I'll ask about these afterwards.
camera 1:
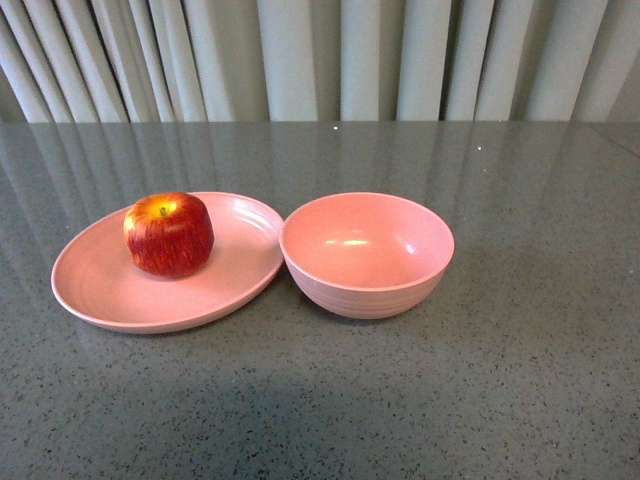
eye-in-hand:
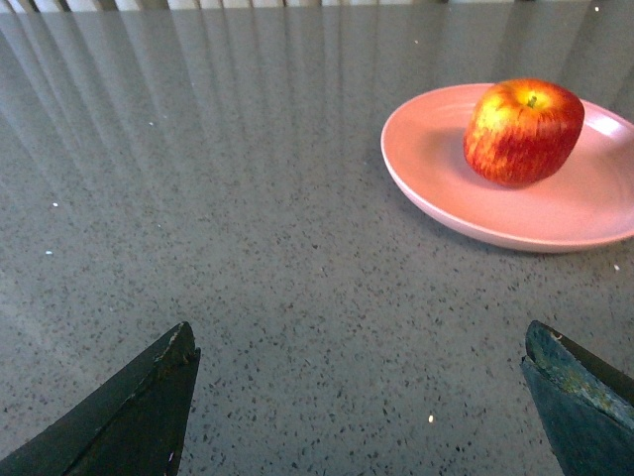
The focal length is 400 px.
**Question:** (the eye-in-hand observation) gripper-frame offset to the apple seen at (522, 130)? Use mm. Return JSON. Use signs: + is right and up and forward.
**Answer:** {"right_mm": 120, "up_mm": 8, "forward_mm": 170}

